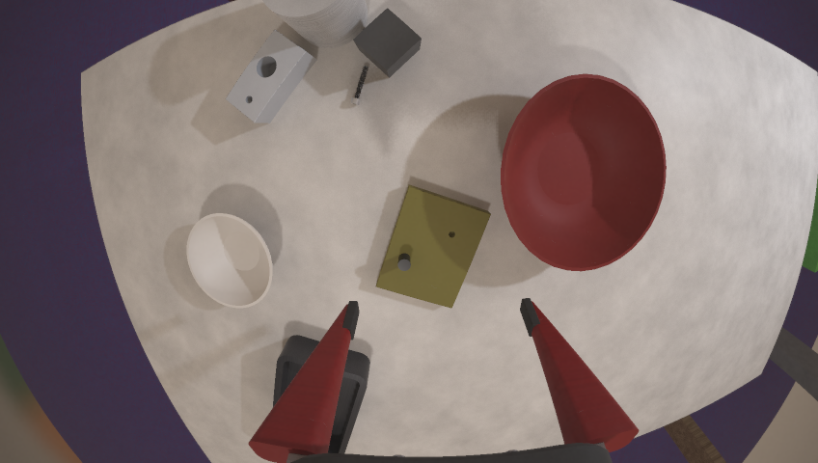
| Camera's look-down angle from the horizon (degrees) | 73 |
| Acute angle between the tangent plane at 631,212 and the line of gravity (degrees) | 34 |
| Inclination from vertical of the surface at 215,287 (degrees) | 31 |
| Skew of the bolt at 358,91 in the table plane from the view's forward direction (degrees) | 18 |
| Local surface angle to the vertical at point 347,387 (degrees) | 90 |
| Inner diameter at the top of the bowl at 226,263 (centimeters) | 8.6 |
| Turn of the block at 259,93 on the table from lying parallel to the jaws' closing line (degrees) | 49 |
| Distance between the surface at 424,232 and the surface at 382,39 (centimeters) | 15.8 |
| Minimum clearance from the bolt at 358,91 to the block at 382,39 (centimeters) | 0.5 |
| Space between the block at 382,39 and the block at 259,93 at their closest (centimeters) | 3.6 |
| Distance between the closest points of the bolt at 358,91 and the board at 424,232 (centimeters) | 7.8 |
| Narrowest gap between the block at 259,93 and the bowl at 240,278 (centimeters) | 7.9 |
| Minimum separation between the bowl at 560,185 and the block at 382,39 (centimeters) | 8.8 |
